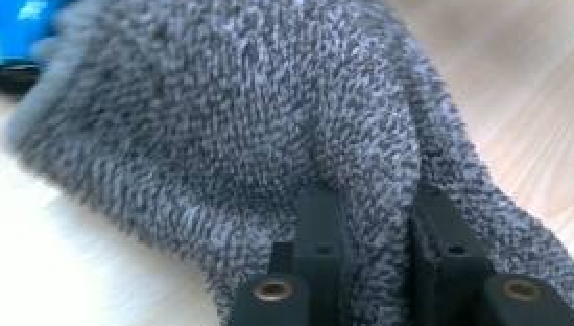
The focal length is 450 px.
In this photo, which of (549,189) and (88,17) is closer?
(88,17)

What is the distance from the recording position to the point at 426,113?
9.9 cm

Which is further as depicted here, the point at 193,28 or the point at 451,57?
the point at 451,57

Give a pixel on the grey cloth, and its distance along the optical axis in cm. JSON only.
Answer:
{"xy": [280, 136], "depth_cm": 9.0}

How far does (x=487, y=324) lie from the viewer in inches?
2.41

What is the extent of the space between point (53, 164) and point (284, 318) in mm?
63

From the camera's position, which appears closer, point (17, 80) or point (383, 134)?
point (383, 134)

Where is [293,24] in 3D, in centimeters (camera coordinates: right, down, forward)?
(0.2, -2.7, 9.2)

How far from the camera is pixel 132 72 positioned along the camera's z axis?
0.092 m

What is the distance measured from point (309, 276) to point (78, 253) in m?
0.093

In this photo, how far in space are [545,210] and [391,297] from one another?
13.4 cm

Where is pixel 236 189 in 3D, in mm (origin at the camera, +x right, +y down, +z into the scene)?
(-10, 5, 93)

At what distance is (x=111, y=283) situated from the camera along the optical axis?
134 millimetres

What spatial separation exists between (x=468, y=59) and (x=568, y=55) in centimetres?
6.1

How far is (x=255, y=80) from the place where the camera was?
8.9 cm

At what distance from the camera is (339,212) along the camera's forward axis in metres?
0.082

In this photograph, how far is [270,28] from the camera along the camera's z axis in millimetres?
91

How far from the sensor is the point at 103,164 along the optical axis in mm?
94
